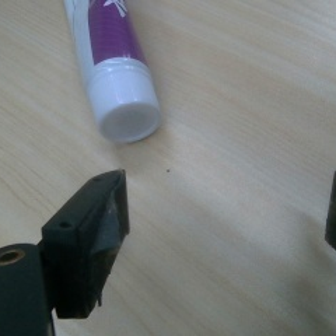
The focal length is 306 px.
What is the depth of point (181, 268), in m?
0.119
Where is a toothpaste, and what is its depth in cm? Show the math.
Pixel: (113, 69)
Opposite edges: (82, 76), (143, 56)
Apparent size = sqrt((143 - 82)^2 + (76 - 56)^2) = 64 px
Actual size ≈ 2.6 cm
Distance = focal length * actual size / apparent size = 306 * 2.6 / 64 = 12.4 cm
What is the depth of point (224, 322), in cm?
11.0
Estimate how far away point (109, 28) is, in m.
0.129
